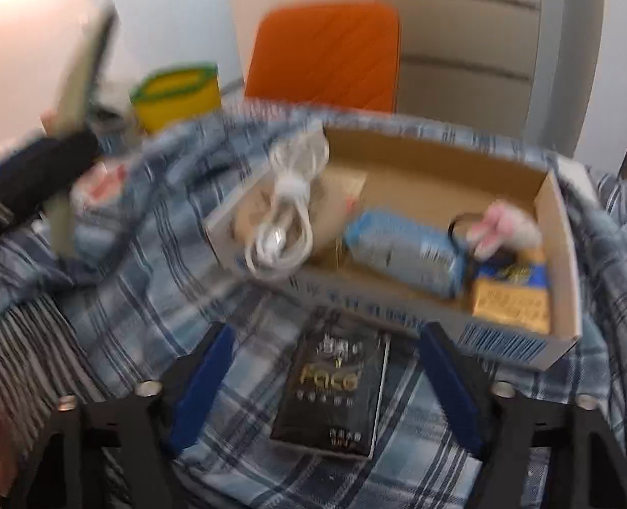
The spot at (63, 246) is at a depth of 7.7 cm.
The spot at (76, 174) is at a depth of 7.2 cm.
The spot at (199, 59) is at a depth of 250.8 cm.
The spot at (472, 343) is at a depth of 15.3 cm.
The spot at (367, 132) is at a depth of 29.1 cm.
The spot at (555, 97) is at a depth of 95.6 cm.
